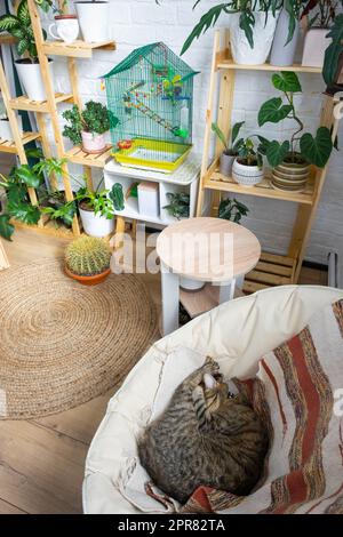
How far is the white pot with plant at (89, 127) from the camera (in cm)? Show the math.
Edges: (90, 100), (90, 153)
Physical span ≈ 27.2 cm
Span in the image = 153 - 100 = 53 px
Focal length ≈ 360 px
Distance = focal length · physical span / span in the image = 360 · 27.2 / 53 = 184.8 cm
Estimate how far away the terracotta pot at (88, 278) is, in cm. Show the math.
Edges: (64, 271), (110, 273)
Physical span ≈ 23.6 cm
Span in the image = √((110 - 64)² + (273 - 271)²) = 46 px
Distance = focal length · physical span / span in the image = 360 · 23.6 / 46 = 184.7 cm
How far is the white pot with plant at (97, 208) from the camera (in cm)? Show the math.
Edges: (84, 184), (97, 237)
Physical span ≈ 30.3 cm
Span in the image = √((97 - 84)² + (237 - 184)²) = 55 px
Distance = focal length · physical span / span in the image = 360 · 30.3 / 55 = 198.3 cm
